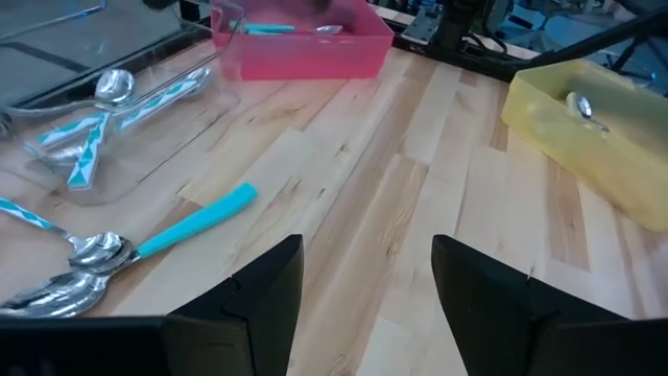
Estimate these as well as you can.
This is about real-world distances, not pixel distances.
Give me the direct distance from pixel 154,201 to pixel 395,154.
roughly 26.2 cm

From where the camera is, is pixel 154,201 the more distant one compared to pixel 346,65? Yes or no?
no

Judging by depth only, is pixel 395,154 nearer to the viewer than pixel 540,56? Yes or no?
yes

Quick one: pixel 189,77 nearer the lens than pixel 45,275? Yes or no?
no

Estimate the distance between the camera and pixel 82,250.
roughly 25.8 cm

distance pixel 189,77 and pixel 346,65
roughly 21.6 cm

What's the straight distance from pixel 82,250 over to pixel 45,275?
roughly 2.9 cm

